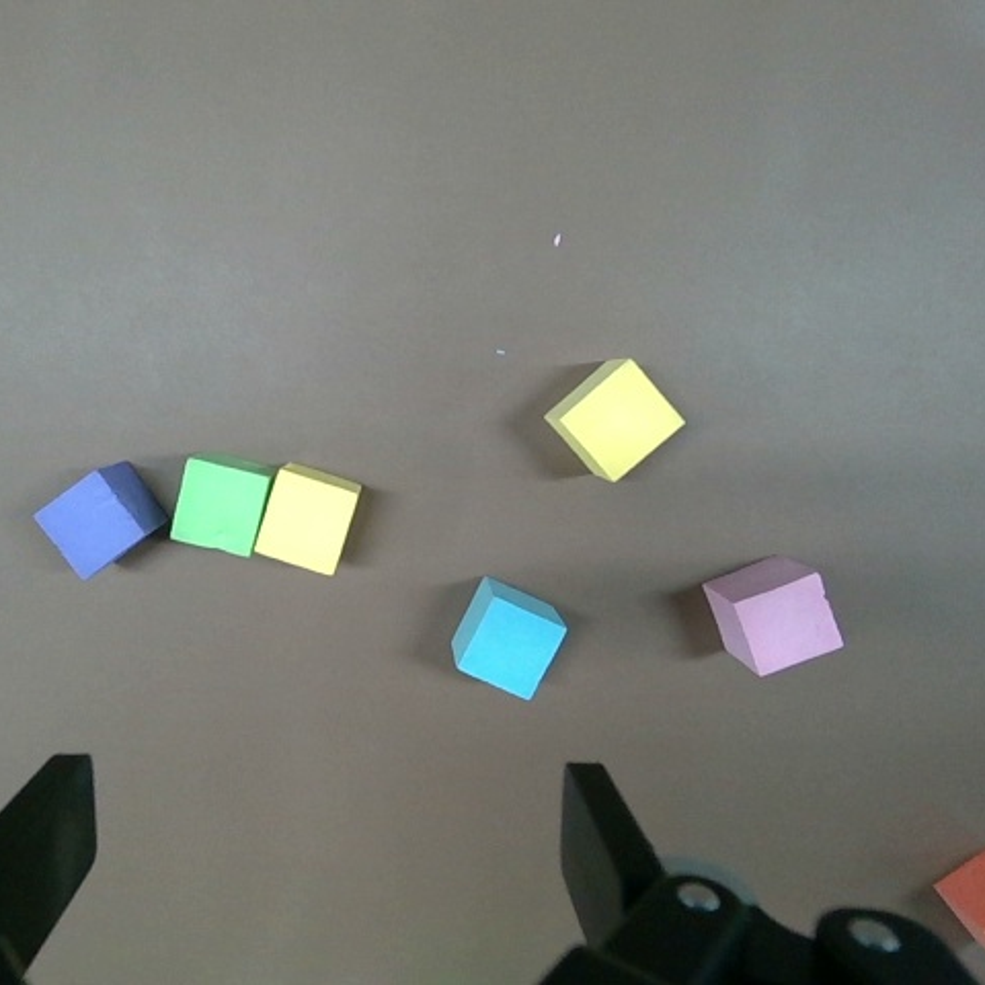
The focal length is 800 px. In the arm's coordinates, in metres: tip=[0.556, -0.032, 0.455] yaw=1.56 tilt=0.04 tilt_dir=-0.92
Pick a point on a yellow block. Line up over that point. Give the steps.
Yellow block: pixel (312, 503)
Spot straight below the gripper: (384, 515)
Offset right in the picture ≈ -0.049 m
Offset up in the picture ≈ 0.016 m
Picture right, in the arm's axes = (cos(yaw), sin(yaw)) = (cos(1.56), sin(1.56)) = (0.011, 1.000)
Picture up, in the arm's axes = (-sin(yaw), cos(yaw)) = (-1.000, 0.011)
Move = offset right × picture right + offset up × picture up = -0.049 × (0.011, 1.000) + 0.016 × (-1.000, 0.011) = (-0.017, -0.049) m
Goal = tip + move = (0.556, -0.032) + (-0.017, -0.049) = (0.539, -0.081) m
Distance to move = √((-0.017)² + (-0.049)²) = 0.052 m
Already lined up (within 0.02 m)? 0.052 ≥ 0.02, so no
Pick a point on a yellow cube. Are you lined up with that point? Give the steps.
Yellow cube: pixel (616, 419)
Spot straight below the gripper: (384, 515)
Offset right in the picture ≈ 0.162 m
Offset up in the picture ≈ 0.072 m
Picture right, in the arm's axes = (cos(yaw), sin(yaw)) = (cos(1.56), sin(1.56)) = (0.011, 1.000)
Picture up, in the arm's axes = (-sin(yaw), cos(yaw)) = (-1.000, 0.011)
Move = offset right × picture right + offset up × picture up = 0.162 × (0.011, 1.000) + 0.072 × (-1.000, 0.011) = (-0.070, 0.163) m
Goal = tip + move = (0.556, -0.032) + (-0.070, 0.163) = (0.486, 0.131) m
Distance to move = √((-0.070)² + 0.163²) = 0.177 m
Lined up (within 0.02 m)? 0.177 ≥ 0.02, so no
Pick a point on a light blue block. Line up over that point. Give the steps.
Light blue block: pixel (507, 637)
Spot straight below the gripper: (384, 515)
Offset right in the picture ≈ 0.089 m
Offset up in the picture ≈ -0.083 m
Picture right, in the arm's axes = (cos(yaw), sin(yaw)) = (cos(1.56), sin(1.56)) = (0.011, 1.000)
Picture up, in the arm's axes = (-sin(yaw), cos(yaw)) = (-1.000, 0.011)
Move = offset right × picture right + offset up × picture up = 0.089 × (0.011, 1.000) + (-0.083) × (-1.000, 0.011) = (0.084, 0.088) m
Goal = tip + move = (0.556, -0.032) + (0.084, 0.088) = (0.640, 0.056) m
Distance to move = √(0.084² + 0.088²) = 0.122 m
Already lined up (within 0.02 m)? 0.122 ≥ 0.02, so no
